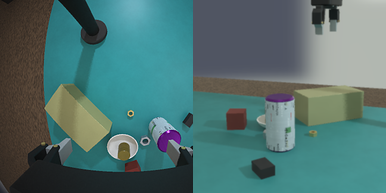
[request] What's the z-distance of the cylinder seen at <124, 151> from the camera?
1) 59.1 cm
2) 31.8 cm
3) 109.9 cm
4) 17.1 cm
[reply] 2) 31.8 cm
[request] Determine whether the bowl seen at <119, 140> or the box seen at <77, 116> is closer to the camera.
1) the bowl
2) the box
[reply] 2) the box
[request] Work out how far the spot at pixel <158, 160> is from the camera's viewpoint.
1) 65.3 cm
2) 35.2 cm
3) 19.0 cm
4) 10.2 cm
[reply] 2) 35.2 cm
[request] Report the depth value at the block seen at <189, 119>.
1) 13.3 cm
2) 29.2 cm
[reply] 2) 29.2 cm
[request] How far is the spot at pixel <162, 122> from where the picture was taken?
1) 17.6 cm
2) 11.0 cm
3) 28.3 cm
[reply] 3) 28.3 cm
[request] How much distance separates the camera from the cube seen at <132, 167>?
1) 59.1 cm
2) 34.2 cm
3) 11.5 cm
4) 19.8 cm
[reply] 2) 34.2 cm
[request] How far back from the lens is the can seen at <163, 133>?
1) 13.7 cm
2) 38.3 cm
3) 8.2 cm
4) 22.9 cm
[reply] 4) 22.9 cm
